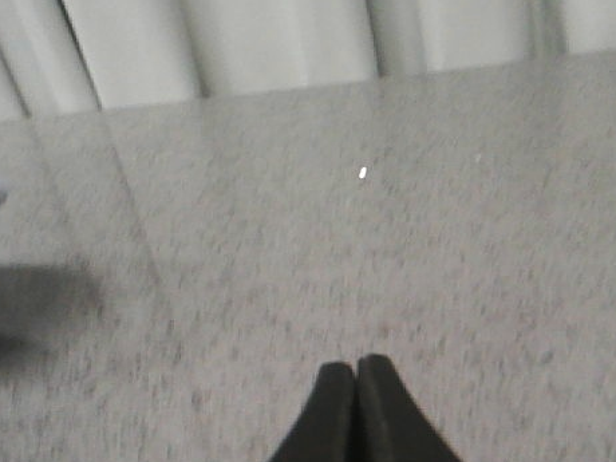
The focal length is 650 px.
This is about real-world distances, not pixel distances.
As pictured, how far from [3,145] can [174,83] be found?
6.00 inches

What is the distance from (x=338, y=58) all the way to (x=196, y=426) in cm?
41.2

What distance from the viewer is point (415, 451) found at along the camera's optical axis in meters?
0.08

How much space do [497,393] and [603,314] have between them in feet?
0.20

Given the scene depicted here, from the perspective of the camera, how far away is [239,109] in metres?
0.57

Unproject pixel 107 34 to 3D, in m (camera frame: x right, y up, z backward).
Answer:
(-0.174, 0.172, -0.591)

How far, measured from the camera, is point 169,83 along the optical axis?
61.0 cm

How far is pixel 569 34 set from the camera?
55.4 cm

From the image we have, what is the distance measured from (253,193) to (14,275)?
14.0cm

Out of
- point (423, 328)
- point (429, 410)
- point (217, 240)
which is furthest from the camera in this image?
point (217, 240)

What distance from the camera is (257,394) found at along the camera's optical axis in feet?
0.82

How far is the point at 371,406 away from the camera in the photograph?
9.4cm

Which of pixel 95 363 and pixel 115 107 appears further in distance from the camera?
pixel 115 107

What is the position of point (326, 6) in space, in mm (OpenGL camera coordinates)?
(16, 191, -558)

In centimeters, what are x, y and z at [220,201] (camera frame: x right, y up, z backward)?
(-5.4, 1.8, -41.1)

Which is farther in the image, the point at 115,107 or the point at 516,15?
the point at 115,107

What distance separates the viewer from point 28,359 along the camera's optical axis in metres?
0.30

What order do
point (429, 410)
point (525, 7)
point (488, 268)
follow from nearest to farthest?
point (429, 410)
point (488, 268)
point (525, 7)

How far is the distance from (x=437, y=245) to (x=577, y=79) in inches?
10.21

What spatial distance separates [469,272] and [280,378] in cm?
10.1

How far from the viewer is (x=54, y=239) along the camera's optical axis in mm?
404

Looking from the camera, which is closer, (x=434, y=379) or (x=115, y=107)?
(x=434, y=379)

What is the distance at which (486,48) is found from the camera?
22.14 inches
